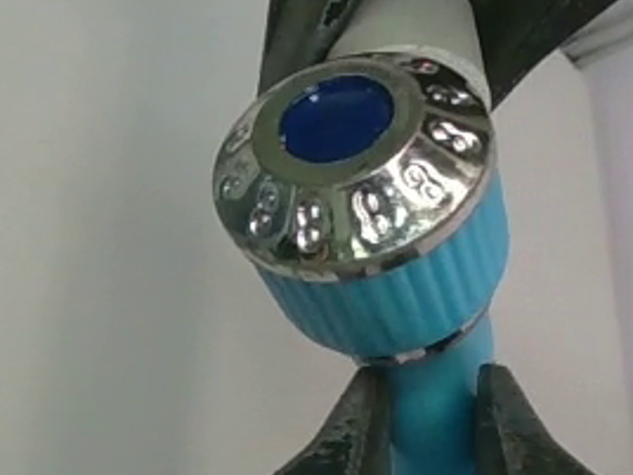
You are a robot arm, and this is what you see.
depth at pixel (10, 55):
16 inches
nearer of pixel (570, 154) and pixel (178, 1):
pixel (178, 1)
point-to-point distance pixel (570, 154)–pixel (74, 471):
25 inches
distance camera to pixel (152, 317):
17 inches
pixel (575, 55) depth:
40 inches
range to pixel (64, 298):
15 inches
